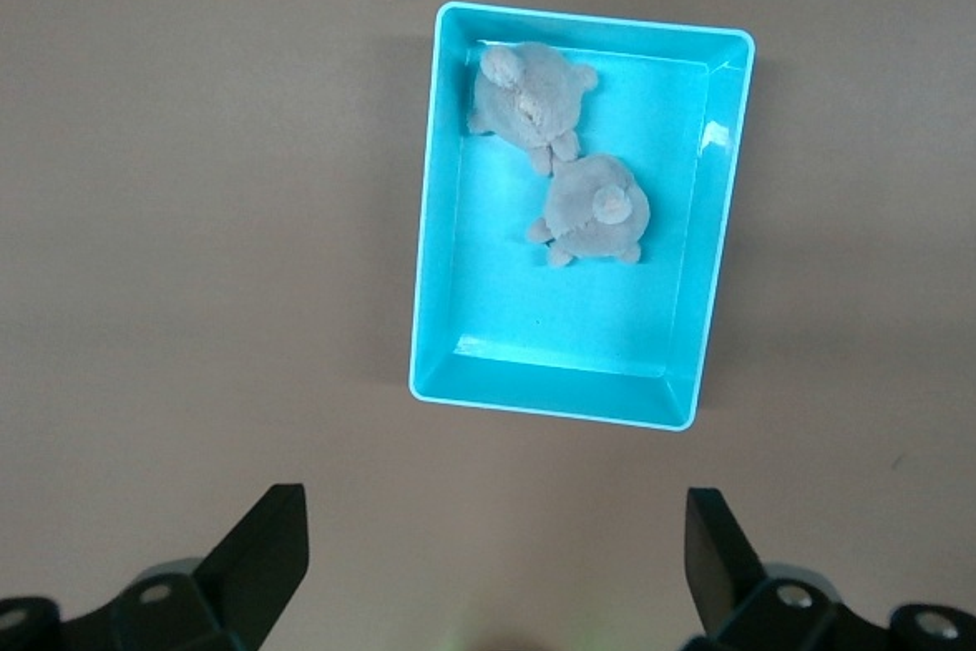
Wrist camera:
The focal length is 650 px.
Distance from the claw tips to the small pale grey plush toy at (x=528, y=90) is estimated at 16.3 in.
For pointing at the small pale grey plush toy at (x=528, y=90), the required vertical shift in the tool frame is up.
